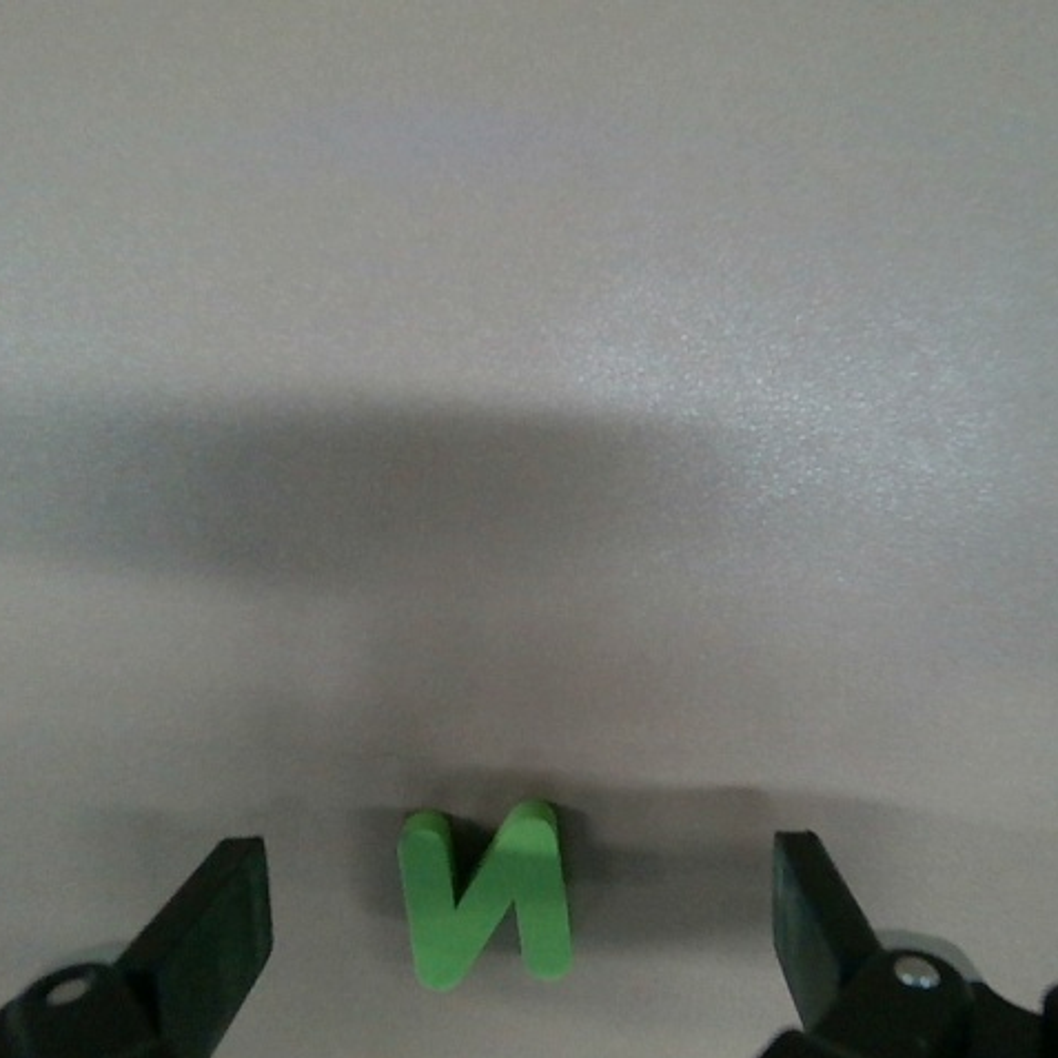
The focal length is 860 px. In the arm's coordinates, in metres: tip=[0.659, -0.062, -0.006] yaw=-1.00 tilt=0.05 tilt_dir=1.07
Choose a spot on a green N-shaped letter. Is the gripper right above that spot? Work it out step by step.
Green N-shaped letter: at (522, 870)
Where the gripper would land: (522, 848)
Error right in the image ≈ 0.001 m
Error up in the image ≈ -0.001 m
Image right, in the arm's axes = (cos(yaw), sin(yaw)) = (cos(-1.00), sin(-1.00)) = (0.540, -0.841)
Image up, in the arm's axes = (-sin(yaw), cos(yaw)) = (0.841, 0.540)
Move = error right × image right + error up × image up = 0.001 × (0.540, -0.841) + (-0.001) × (0.841, 0.540) = (0.000, -0.001) m
New position = tip + move = (0.659, -0.062) + (0.000, -0.001) = (0.659, -0.063) m
Length of the move = √(0.000² + (-0.001)²) = 0.001 m
Lined up (within 0.02 m)? 0.001 < 0.02, so yes
